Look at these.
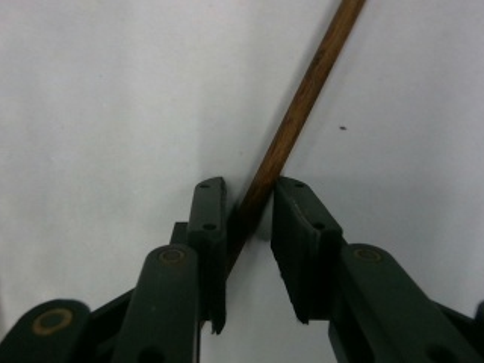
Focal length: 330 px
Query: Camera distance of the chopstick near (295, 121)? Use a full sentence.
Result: The depth of the chopstick near (295, 121) is 4 in.
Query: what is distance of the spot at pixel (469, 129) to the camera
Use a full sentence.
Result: The camera sees the spot at pixel (469, 129) at a depth of 4 in.
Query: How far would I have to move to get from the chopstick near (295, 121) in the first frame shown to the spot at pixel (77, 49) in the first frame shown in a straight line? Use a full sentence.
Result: The Euclidean distance from the chopstick near (295, 121) in the first frame shown to the spot at pixel (77, 49) in the first frame shown measures 3 in.
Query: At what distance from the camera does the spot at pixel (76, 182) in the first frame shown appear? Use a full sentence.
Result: The estimated depth of the spot at pixel (76, 182) in the first frame shown from the camera is 4 in.
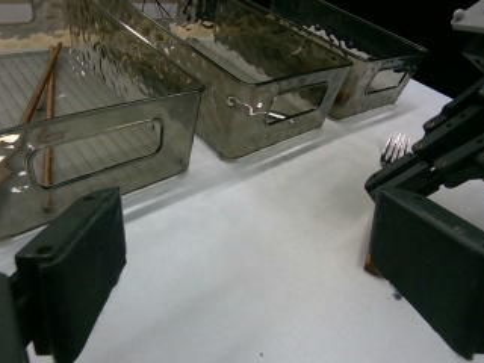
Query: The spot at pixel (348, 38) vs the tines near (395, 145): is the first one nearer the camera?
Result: no
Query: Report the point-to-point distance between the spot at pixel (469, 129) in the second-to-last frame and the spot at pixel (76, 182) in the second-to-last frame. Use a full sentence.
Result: The segment joining the spot at pixel (469, 129) in the second-to-last frame and the spot at pixel (76, 182) in the second-to-last frame has a length of 5 in.
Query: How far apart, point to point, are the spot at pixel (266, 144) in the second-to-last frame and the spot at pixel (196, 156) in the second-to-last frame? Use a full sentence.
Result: The spot at pixel (266, 144) in the second-to-last frame and the spot at pixel (196, 156) in the second-to-last frame sit about 1 in from each other.
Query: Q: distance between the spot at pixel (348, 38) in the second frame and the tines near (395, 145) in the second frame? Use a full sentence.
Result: The spot at pixel (348, 38) in the second frame and the tines near (395, 145) in the second frame are 8 in apart.
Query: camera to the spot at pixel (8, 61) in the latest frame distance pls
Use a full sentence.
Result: From where the picture was taken, the spot at pixel (8, 61) in the latest frame is about 13 in away.
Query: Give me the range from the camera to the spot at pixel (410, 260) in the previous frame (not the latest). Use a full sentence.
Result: Measured from the camera, the spot at pixel (410, 260) in the previous frame (not the latest) is 5 in away.
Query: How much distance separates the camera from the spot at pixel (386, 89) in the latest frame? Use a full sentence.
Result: The distance between the lens and the spot at pixel (386, 89) in the latest frame is 17 in.
